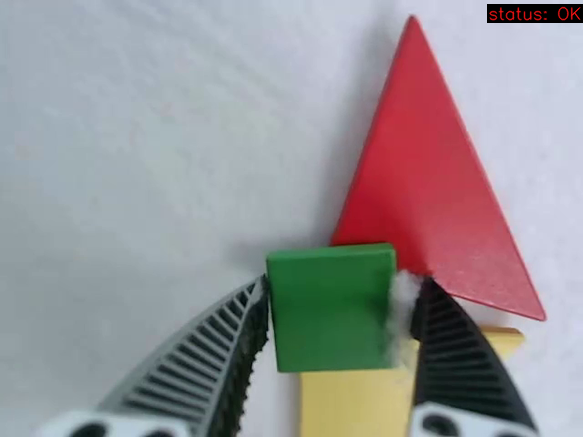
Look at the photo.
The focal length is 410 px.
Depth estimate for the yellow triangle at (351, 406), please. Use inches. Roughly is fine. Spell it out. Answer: six inches
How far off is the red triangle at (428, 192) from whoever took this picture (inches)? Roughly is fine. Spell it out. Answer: five inches
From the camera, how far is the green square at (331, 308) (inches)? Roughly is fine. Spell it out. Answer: five inches
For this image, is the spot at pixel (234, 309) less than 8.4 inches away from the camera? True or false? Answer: true
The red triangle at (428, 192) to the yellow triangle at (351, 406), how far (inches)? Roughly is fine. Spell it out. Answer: three inches
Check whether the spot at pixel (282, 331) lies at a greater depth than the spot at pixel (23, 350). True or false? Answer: false
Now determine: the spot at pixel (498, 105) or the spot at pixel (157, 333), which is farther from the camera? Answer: the spot at pixel (157, 333)
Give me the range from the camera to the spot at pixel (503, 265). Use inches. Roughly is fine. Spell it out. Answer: five inches
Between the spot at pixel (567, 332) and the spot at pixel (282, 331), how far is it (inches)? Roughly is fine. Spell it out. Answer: four inches
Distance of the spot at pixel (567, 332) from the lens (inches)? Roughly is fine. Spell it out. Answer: five inches
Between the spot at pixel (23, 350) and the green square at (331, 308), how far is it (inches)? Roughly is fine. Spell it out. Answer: four inches
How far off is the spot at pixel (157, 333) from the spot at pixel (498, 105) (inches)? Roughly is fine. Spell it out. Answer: five inches
